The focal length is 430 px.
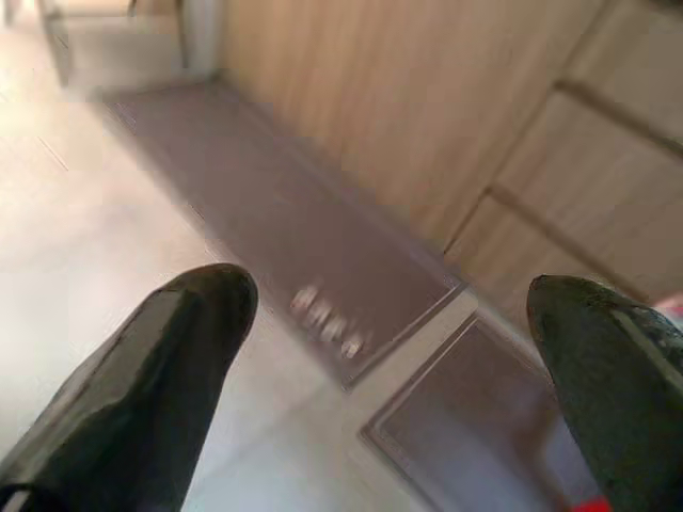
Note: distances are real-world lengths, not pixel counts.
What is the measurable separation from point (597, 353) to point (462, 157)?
985 millimetres

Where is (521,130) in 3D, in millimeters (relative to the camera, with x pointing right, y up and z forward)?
(373, 253, 886)

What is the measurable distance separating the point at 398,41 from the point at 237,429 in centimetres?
88.0

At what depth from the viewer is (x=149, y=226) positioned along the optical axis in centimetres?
96.7

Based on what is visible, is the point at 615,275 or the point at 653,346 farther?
the point at 615,275

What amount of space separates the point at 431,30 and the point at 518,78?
0.693ft

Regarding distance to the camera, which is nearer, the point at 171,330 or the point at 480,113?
the point at 171,330

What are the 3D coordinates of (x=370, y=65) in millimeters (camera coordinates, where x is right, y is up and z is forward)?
(73, 461, 1054)

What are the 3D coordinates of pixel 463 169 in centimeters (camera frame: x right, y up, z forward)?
(29.0, 19.8, 101.5)

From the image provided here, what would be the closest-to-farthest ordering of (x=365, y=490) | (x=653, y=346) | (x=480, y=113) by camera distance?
(x=653, y=346) < (x=365, y=490) < (x=480, y=113)

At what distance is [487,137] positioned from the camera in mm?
937

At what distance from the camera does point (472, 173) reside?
1.006 metres

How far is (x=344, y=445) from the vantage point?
80.2 cm

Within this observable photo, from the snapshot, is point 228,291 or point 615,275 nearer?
point 228,291

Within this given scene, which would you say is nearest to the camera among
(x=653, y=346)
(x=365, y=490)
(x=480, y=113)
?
(x=653, y=346)

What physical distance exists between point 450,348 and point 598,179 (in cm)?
46.9

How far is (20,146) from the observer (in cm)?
99.8

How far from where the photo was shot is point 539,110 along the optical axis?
0.851 m

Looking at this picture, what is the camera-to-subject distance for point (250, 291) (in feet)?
0.356

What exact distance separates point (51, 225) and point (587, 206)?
111.2 centimetres

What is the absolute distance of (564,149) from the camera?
0.854 metres

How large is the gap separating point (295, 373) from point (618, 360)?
2.720ft

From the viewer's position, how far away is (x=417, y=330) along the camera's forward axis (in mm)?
1001
